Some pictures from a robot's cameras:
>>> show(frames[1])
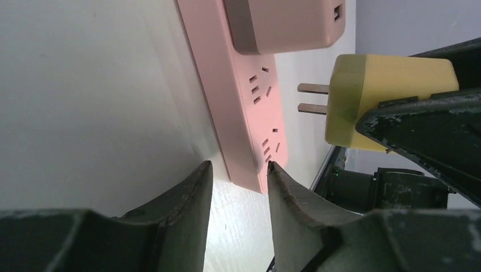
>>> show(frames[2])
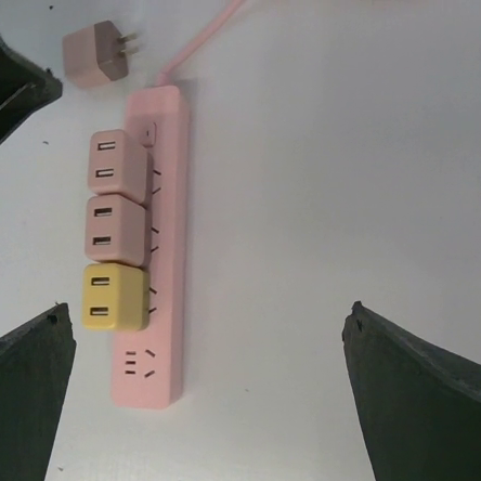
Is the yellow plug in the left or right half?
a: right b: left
b: left
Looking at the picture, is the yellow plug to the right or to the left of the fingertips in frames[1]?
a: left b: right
b: right
